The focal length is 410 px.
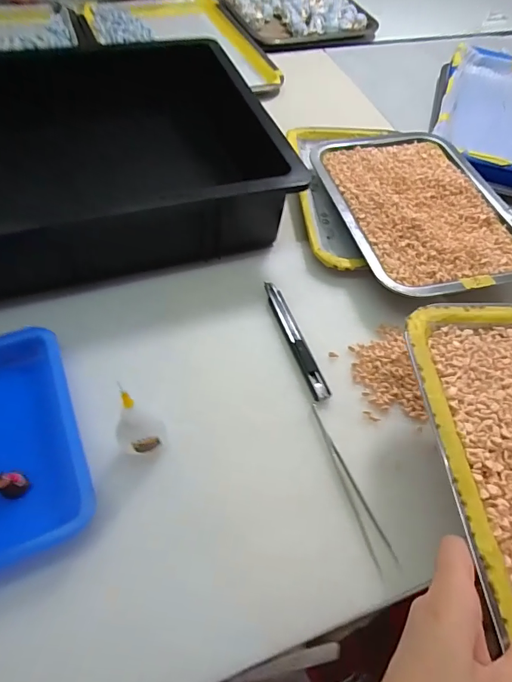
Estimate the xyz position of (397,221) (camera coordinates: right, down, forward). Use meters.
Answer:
(0.153, -0.129, 0.445)

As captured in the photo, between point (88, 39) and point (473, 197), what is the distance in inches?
25.58

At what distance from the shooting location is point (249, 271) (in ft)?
1.406

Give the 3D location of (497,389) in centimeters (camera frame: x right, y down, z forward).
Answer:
(16.7, 3.4, 28.5)

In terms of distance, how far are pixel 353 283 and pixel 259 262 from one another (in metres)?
0.103

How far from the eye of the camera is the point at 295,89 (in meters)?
0.662

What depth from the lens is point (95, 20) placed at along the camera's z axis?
0.709 meters

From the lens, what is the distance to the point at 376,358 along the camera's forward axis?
37.6 centimetres

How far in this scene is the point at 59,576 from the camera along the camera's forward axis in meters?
0.261

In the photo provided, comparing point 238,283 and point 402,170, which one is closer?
point 238,283

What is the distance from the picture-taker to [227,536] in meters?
0.309

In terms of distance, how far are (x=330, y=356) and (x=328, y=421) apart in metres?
0.067

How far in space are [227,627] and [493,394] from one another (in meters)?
0.241

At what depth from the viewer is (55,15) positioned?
710mm

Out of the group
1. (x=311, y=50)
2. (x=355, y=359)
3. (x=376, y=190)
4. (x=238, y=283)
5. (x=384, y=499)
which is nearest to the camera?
(x=384, y=499)

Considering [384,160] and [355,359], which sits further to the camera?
[384,160]

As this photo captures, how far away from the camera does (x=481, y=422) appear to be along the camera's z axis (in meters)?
0.268

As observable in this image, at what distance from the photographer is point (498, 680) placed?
169 millimetres

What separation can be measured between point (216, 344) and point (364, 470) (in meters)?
0.169

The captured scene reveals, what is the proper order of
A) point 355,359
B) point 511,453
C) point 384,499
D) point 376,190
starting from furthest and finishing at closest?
1. point 376,190
2. point 355,359
3. point 384,499
4. point 511,453

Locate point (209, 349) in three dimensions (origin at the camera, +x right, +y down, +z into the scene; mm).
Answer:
(-44, 7, 383)

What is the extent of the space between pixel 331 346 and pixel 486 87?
572 mm
